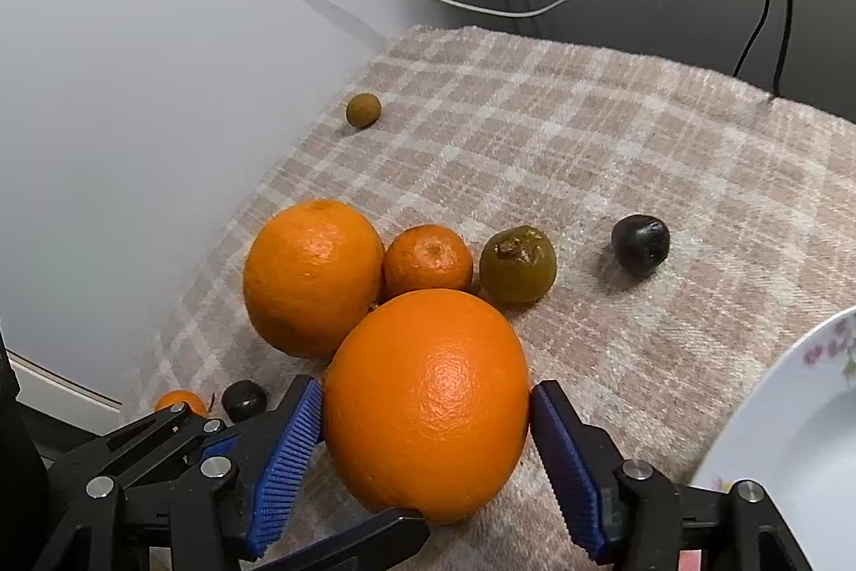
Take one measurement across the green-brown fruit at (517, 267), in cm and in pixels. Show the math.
True span ~ 3.2 cm
Edge pixels: (479, 267), (557, 267)
Span in the image = 557 - 479 = 78 px
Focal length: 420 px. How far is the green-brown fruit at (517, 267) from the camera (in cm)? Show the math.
Depth = focal length * true span / span in the image = 420 * 3.2 / 78 = 17.2 cm
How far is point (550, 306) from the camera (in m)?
0.170
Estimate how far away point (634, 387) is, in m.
0.138
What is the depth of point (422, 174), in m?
0.244
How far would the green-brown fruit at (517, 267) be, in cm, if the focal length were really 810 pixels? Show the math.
Depth = focal length * true span / span in the image = 810 * 3.2 / 78 = 33.2 cm
